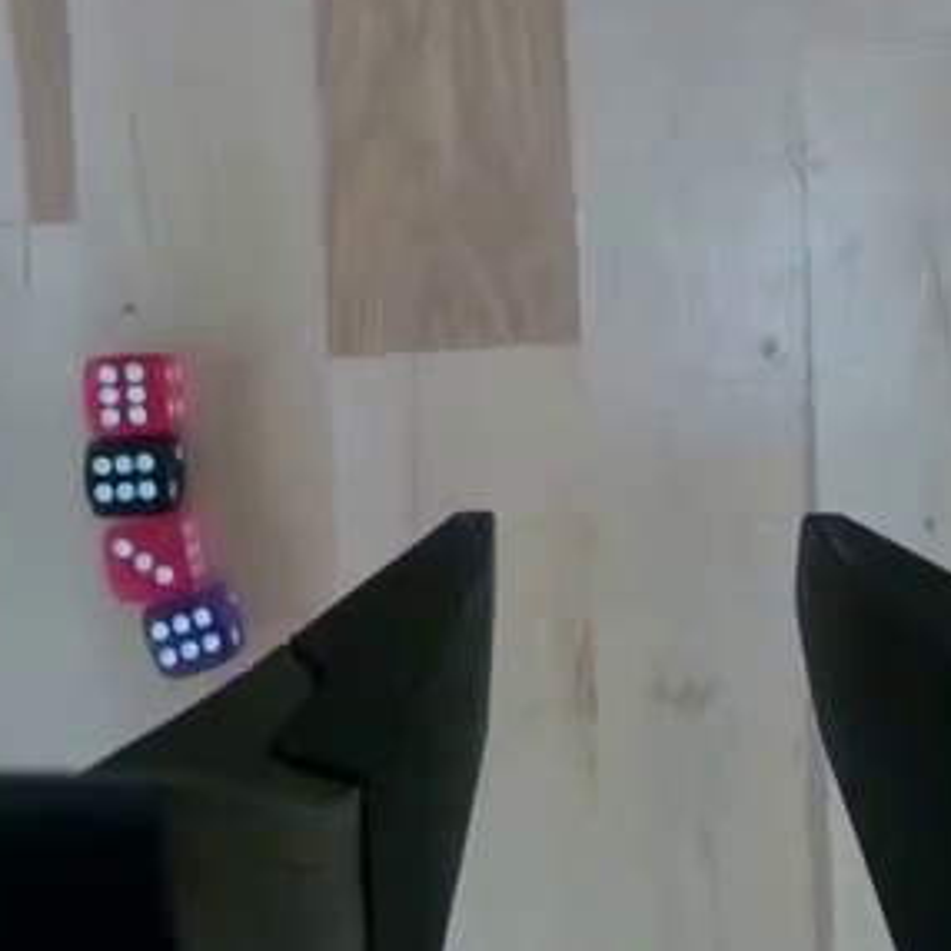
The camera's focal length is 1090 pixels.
Query: Give me the width of the tiny red die at (x=157, y=566), please.
Result: 1.7 centimetres
